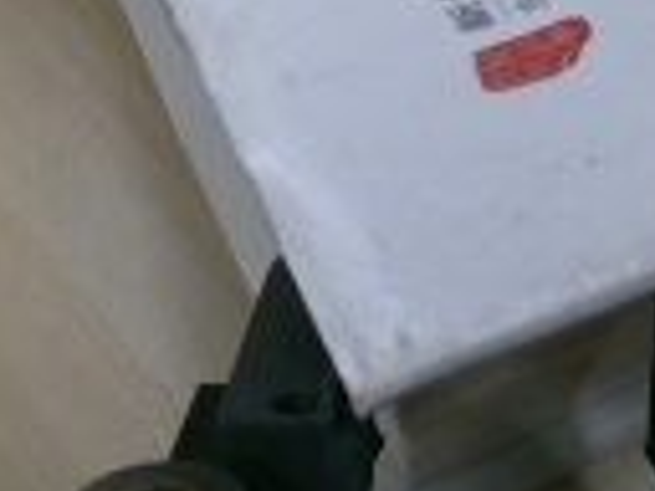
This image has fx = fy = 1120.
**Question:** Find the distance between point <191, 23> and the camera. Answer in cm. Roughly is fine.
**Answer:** 9 centimetres

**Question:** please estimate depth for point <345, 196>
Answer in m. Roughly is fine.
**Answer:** 0.08 metres

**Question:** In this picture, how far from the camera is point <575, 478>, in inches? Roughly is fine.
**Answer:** 5 inches

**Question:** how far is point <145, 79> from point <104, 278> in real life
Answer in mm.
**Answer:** 29 millimetres

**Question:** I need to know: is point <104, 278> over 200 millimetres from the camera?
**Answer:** no

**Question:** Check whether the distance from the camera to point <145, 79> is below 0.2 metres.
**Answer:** yes

